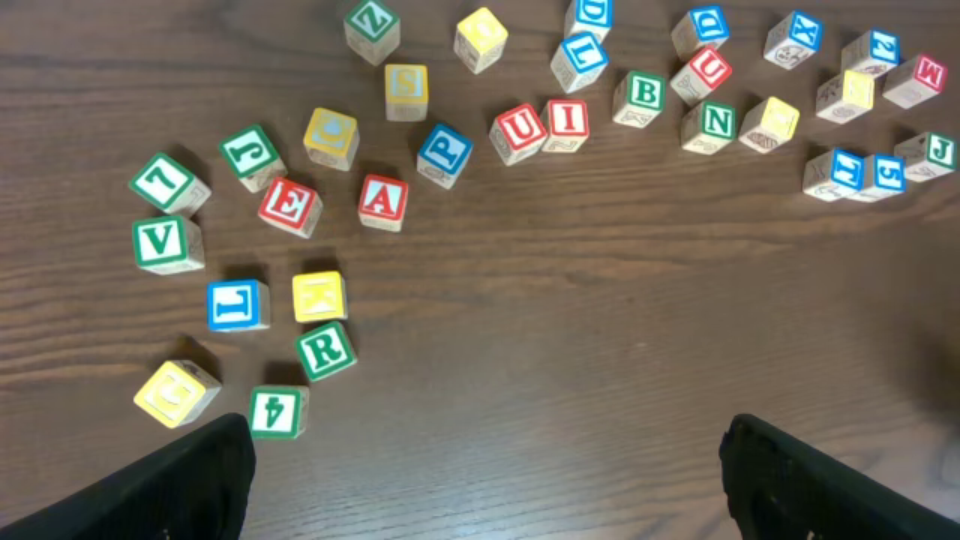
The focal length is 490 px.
[INFO] the green-framed cube at 248,150 lateral offset from jaws: Left: 15.8 centimeters.
[INFO] the yellow-faced cube at 332,137 from gripper fingertips: 29.1 centimeters.
[INFO] the yellow cube at 318,287 fingertip range: 24.8 centimeters.
[INFO] jaw tips to the green-framed cube at 248,150 forward along the gripper's axis: 25.6 centimeters.
